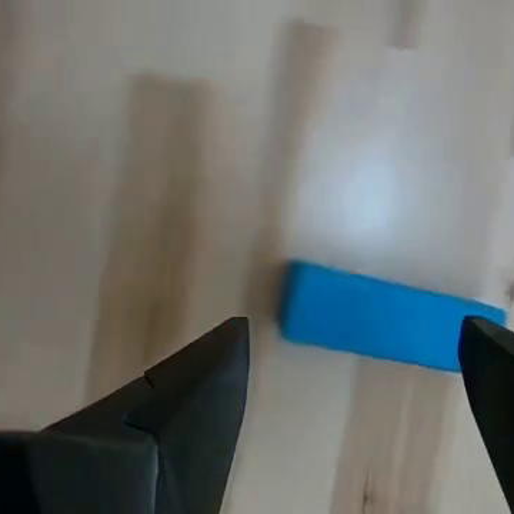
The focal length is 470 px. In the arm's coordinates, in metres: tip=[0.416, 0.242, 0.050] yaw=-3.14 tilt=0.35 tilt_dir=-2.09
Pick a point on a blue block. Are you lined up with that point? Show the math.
Blue block: pixel (390, 317)
Where the gripper would land: (320, 311)
Offset right in the picture ≈ 0.024 m
Offset up in the picture ≈ -0.003 m
Picture right, in the arm's axes = (cos(yaw), sin(yaw)) = (cos(-3.14), sin(-3.14)) = (-1.000, -0.002)
Picture up, in the arm's axes = (-sin(yaw), cos(yaw)) = (0.002, -1.000)
Move = offset right * picture right + offset up * picture up = 0.024 * (-1.000, -0.002) + (-0.003) * (0.002, -1.000) = (-0.024, 0.003) m
New position = tip + move = (0.416, 0.242) + (-0.024, 0.003) = (0.392, 0.245) m
Length of the move = sqrt((-0.024)^2 + 0.003^2) = 0.024 m
Lined up (within 0.02 m)? 0.024 >= 0.02, so no
